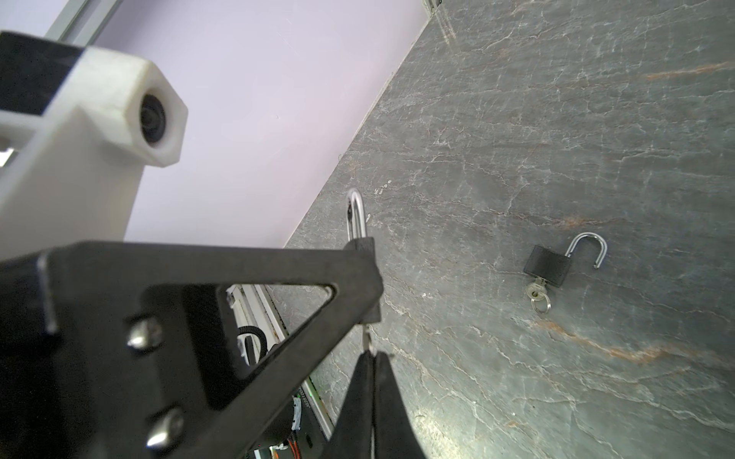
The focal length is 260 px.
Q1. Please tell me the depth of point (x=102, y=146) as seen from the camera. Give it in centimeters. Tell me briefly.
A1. Seen from the camera, point (x=102, y=146) lies at a depth of 9.2 centimetres.

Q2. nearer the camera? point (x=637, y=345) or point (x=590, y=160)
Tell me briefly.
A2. Of point (x=637, y=345) and point (x=590, y=160), the shallower in depth is point (x=637, y=345).

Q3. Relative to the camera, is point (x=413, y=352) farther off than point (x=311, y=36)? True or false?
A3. false

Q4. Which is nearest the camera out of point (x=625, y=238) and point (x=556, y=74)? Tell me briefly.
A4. Of point (x=625, y=238) and point (x=556, y=74), nearest the camera position is point (x=625, y=238).

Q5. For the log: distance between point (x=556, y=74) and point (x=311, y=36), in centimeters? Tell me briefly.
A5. The distance from point (x=556, y=74) to point (x=311, y=36) is 41.6 centimetres.

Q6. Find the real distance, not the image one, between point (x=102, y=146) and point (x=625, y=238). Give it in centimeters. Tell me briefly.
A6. The straight-line distance between point (x=102, y=146) and point (x=625, y=238) is 35.5 centimetres.

